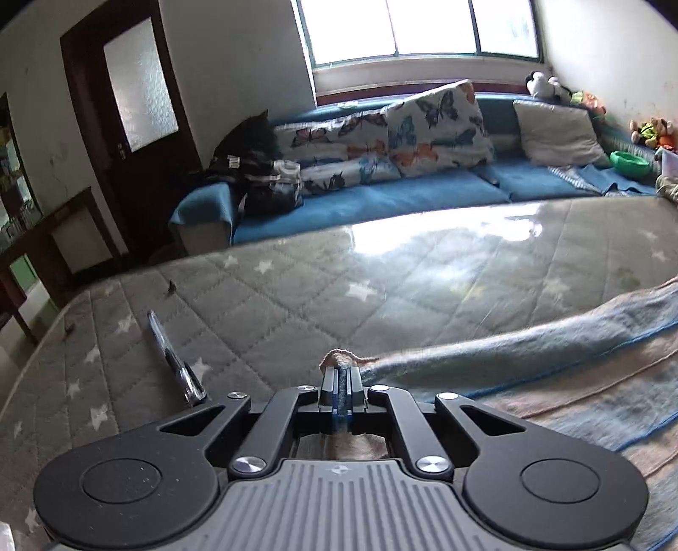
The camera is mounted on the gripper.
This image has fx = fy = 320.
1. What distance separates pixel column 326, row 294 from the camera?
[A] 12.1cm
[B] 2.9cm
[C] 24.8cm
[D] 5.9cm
[C] 24.8cm
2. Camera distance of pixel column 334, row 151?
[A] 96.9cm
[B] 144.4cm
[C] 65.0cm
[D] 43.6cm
[B] 144.4cm
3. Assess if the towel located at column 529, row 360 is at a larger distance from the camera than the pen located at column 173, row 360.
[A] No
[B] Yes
[A] No
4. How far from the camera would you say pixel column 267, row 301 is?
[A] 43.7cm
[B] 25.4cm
[B] 25.4cm
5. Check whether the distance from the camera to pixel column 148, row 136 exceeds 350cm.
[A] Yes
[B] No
[B] No
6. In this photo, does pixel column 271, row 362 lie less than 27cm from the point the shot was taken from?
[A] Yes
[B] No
[A] Yes
